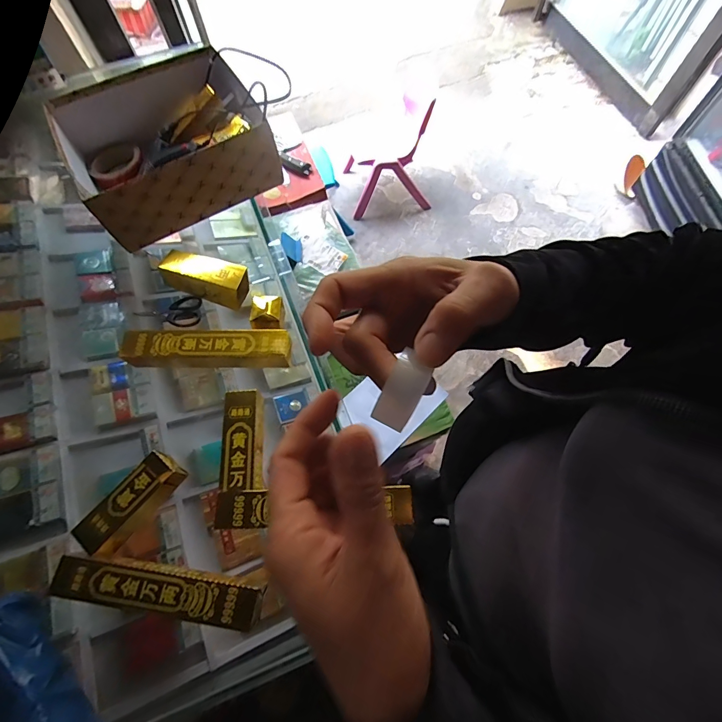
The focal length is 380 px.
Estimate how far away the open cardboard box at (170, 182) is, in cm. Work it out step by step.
Endpoints: (77, 192), (262, 107)
Real size ~ 35.3 cm
Size in pixels = sqrt((262 - 77)**2 + (192 - 107)**2) = 204 px
Distance from the camera = focal length * real size / size in pixels = 380 * 35.3 / 204 = 65.8 cm
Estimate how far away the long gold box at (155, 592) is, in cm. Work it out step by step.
Endpoints: (54, 571), (260, 608)
Real size ~ 23.8 cm
Size in pixels = sqrt((260 - 54)**2 + (608 - 571)**2) = 209 px
Distance from the camera = focal length * real size / size in pixels = 380 * 23.8 / 209 = 43.3 cm
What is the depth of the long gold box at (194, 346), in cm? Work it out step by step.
Endpoints: (119, 350), (291, 348)
Real size ~ 25.0 cm
Size in pixels = sqrt((291 - 119)**2 + (350 - 348)**2) = 172 px
Distance from the camera = focal length * real size / size in pixels = 380 * 25.0 / 172 = 55.2 cm
